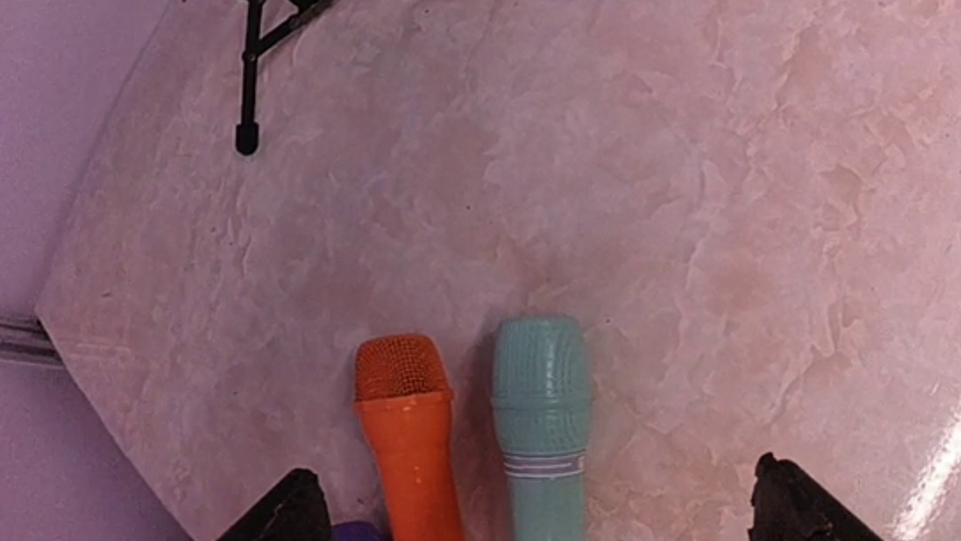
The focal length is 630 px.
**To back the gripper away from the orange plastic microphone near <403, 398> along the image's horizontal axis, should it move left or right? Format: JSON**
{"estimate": "right"}

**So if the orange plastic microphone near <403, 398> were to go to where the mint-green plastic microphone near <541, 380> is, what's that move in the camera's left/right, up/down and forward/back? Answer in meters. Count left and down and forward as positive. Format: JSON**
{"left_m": -0.062, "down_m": -0.013, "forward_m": -0.011}

